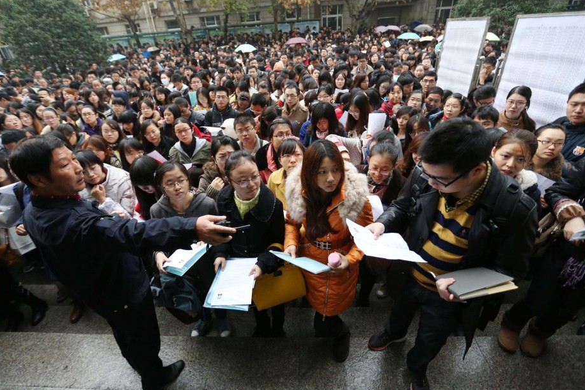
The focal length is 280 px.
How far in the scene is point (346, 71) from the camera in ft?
24.3

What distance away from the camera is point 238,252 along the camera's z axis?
7.95 ft

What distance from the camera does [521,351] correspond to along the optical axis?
244 centimetres

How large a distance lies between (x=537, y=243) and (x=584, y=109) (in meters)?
1.67

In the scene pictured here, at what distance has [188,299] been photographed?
2.48 m

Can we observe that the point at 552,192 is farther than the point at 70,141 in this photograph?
No

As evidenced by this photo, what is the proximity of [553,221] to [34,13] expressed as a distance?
811 inches

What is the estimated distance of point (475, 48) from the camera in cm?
583

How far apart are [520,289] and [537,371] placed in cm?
117

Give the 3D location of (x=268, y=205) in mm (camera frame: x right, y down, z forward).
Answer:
(-193, 82, 2208)

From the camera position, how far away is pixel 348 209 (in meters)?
2.09

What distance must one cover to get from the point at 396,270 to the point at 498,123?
10.0ft

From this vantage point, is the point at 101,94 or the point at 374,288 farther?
the point at 101,94

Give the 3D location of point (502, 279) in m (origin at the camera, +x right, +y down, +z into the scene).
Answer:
(1.17, 0.47, 1.63)

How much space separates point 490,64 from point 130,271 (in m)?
7.94

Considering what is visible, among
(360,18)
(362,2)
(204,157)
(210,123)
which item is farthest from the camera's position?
(362,2)

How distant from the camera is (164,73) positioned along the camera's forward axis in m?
10.5

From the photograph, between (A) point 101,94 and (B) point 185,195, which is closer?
(B) point 185,195

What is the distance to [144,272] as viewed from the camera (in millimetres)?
2138

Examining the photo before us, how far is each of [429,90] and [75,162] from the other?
551cm

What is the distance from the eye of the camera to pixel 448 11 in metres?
27.6

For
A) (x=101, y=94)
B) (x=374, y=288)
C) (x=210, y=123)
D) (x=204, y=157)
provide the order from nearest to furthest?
(x=374, y=288), (x=204, y=157), (x=210, y=123), (x=101, y=94)

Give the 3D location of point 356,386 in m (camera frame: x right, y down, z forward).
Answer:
(0.49, 1.48, 2.22)
